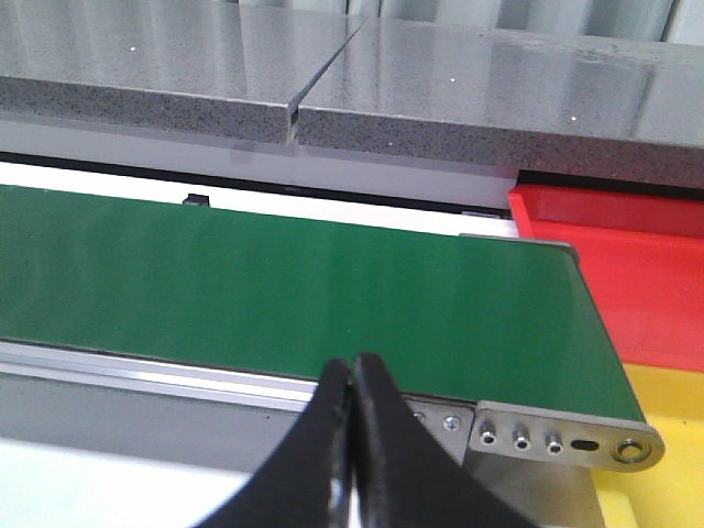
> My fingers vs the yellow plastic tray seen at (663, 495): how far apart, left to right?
16.0 cm right.
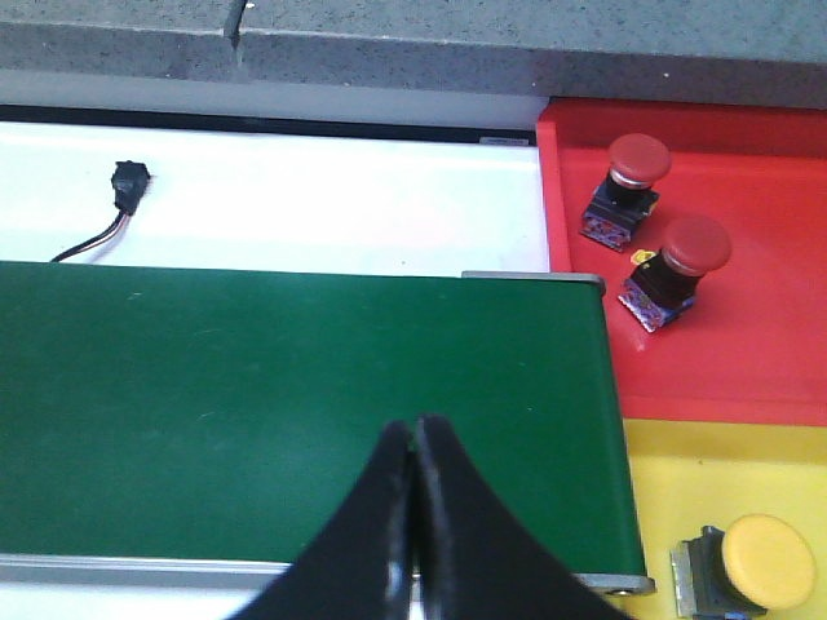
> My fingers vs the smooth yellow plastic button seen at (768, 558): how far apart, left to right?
14.4 cm right.
